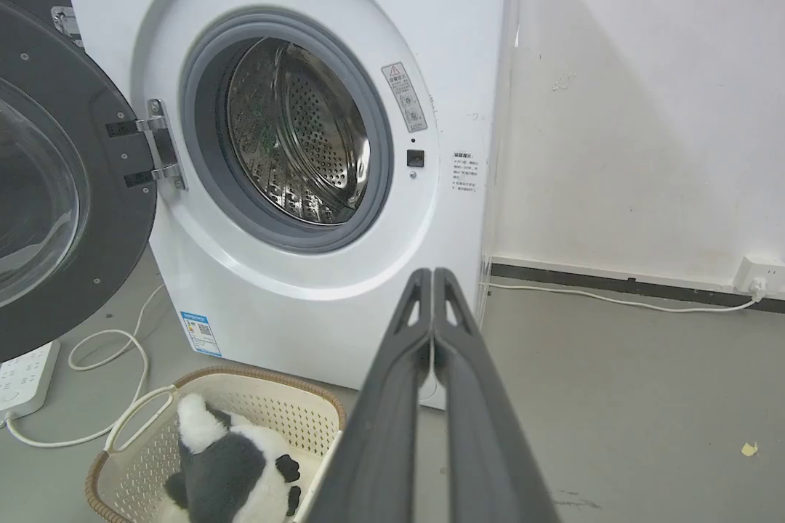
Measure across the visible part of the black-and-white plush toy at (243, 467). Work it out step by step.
Real size ≈ 17.6 cm
Endpoints: (180, 456), (300, 477)
Apparent size = sqrt((300 - 180)^2 + (477 - 456)^2) = 122 px
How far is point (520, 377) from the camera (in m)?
0.768
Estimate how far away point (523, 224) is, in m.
1.014
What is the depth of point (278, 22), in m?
0.421
